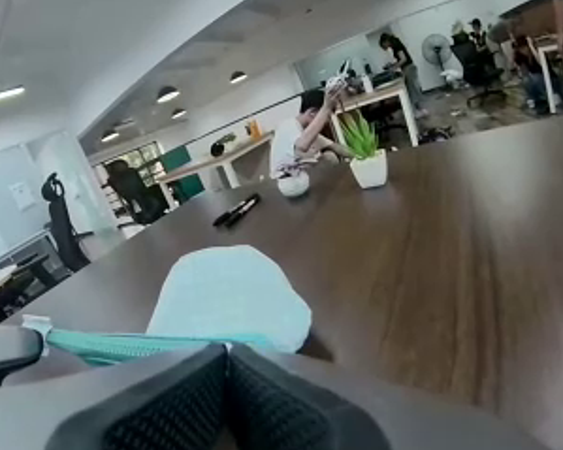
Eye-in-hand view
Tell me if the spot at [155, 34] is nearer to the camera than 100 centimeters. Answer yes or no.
No.
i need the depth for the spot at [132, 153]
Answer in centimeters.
~504.1 centimeters.
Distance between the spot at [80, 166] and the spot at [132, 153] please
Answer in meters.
~1.079 meters.
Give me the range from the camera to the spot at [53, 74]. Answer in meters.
~3.826 meters.
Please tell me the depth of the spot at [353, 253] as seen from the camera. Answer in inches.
~12.2 inches.
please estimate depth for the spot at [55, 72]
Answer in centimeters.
~379.7 centimeters.
